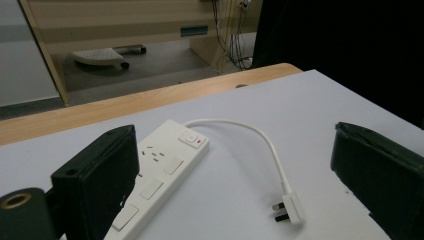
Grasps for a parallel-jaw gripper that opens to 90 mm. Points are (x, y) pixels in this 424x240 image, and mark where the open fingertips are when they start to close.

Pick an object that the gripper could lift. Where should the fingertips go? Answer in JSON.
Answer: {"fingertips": [[249, 149], [262, 140]]}

